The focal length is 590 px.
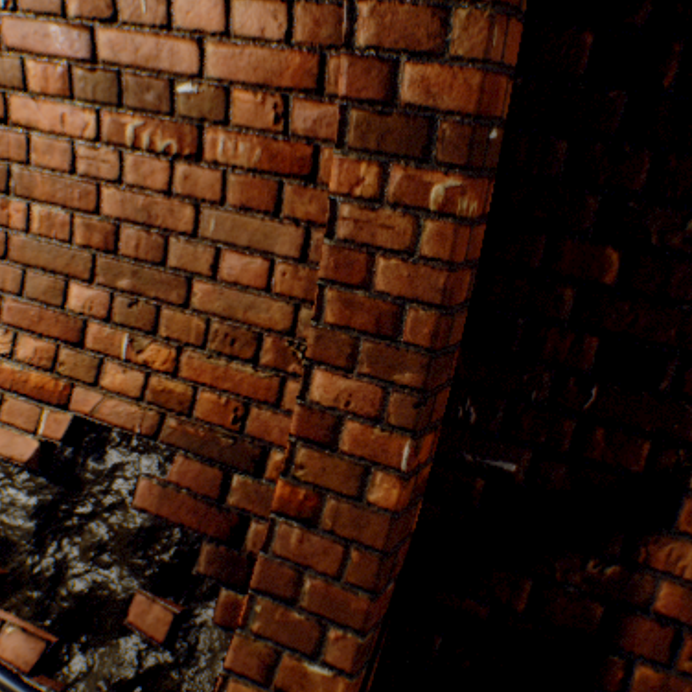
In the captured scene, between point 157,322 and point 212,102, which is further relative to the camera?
point 157,322

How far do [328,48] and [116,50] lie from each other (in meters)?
0.57

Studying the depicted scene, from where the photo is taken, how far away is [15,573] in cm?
169

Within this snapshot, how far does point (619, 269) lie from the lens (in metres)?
1.15

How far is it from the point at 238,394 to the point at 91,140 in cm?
77

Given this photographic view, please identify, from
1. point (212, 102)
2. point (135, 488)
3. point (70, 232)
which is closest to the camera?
point (212, 102)

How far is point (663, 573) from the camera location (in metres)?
1.15

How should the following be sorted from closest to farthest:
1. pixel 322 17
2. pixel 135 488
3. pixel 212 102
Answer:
pixel 322 17 → pixel 212 102 → pixel 135 488

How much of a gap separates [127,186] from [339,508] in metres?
1.02

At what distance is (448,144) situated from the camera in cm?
104

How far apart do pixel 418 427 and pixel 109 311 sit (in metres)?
1.00

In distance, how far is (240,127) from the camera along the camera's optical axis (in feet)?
4.77

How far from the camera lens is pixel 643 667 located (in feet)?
3.77

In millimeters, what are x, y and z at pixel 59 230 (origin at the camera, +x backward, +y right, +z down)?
(-1748, -783, -314)

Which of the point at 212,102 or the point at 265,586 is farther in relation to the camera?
the point at 212,102

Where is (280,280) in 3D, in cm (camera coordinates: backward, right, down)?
(-148, -15, -16)

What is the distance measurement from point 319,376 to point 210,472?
0.52 metres

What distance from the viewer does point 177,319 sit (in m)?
1.62

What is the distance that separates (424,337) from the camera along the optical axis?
3.69 ft

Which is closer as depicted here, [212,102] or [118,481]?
[212,102]

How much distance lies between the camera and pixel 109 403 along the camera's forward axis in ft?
5.52

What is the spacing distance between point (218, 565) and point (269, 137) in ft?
3.41

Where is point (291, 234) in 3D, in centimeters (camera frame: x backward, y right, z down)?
(-146, -12, -26)
